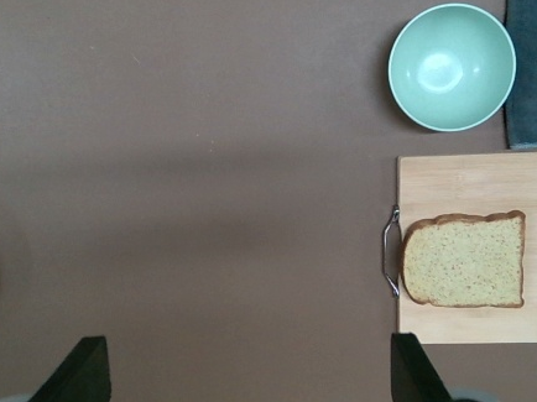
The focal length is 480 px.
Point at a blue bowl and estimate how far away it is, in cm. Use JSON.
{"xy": [451, 57], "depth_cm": 54.3}
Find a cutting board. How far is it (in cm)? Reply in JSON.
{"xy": [493, 183], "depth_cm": 56.3}
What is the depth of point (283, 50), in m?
0.562
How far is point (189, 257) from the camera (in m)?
0.606
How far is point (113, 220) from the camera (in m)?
0.605
